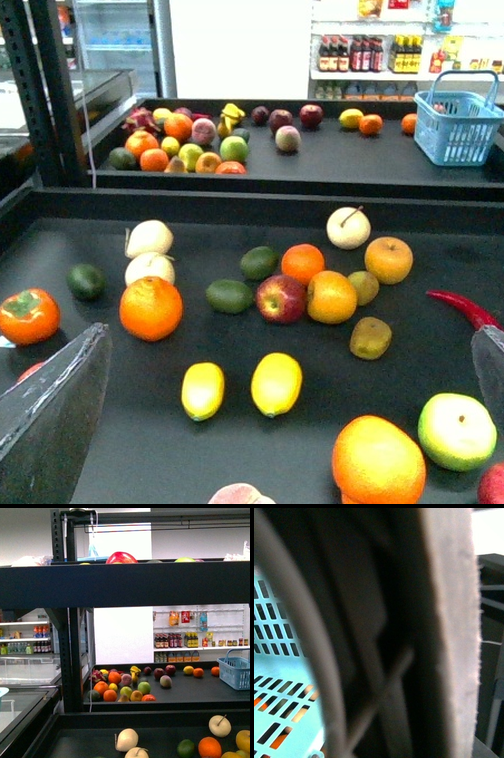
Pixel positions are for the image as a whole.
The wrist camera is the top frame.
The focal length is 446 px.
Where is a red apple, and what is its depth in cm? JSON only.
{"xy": [282, 299], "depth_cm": 70.8}
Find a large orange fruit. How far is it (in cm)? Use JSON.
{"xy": [377, 462], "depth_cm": 45.0}
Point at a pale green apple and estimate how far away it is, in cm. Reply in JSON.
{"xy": [458, 430], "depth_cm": 50.1}
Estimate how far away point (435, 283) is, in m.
0.842
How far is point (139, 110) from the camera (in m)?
1.584
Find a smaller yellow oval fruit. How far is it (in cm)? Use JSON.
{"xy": [204, 390], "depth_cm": 57.3}
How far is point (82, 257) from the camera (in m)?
0.902
